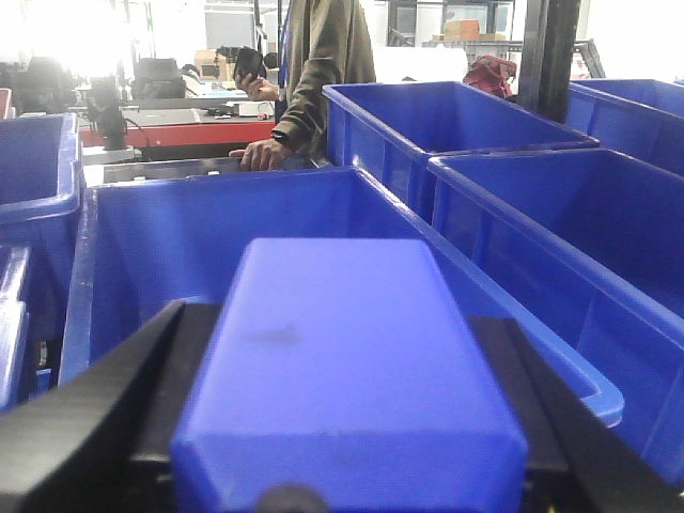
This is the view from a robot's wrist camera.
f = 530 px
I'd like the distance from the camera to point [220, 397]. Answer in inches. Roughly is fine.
Approximately 3 in.
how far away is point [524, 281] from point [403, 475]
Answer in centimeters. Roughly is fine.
About 56 cm, straight-line.
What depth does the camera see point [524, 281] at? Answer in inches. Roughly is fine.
Estimated at 23 in.
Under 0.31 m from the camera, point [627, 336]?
Nope.
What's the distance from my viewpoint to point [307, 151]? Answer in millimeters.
1171 mm from the camera.
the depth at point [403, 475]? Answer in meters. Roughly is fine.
0.06 m from the camera.
